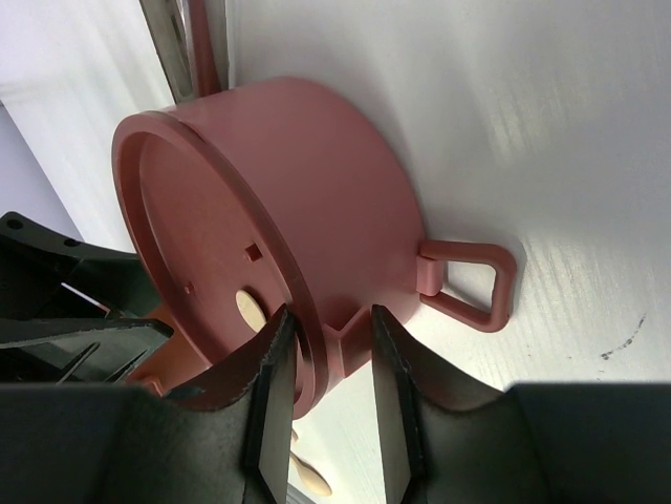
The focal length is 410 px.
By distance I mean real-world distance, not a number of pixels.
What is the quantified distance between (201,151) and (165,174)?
0.227ft

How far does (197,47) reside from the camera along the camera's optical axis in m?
0.196

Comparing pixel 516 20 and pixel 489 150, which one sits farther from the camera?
pixel 489 150

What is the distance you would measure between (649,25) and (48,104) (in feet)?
2.099

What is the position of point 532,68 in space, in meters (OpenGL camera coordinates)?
(0.054, 0.053, -0.115)

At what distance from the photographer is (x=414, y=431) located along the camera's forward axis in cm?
5.7

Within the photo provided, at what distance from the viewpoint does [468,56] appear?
12.6cm

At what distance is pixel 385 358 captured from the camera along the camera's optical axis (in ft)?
0.304

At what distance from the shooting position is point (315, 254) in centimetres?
12.9

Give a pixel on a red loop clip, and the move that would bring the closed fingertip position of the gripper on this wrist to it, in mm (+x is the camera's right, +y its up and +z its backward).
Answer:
(472, 284), offset (56, 8, -18)

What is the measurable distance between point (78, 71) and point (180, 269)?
0.946 feet

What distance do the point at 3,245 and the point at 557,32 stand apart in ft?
0.937

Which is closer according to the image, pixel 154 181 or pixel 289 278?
pixel 289 278

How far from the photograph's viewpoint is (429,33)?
0.429ft

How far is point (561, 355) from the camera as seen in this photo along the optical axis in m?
0.152

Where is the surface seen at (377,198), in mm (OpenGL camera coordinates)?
(14, 20, -146)

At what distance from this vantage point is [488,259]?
148 millimetres

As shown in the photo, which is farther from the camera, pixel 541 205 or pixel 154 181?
pixel 154 181
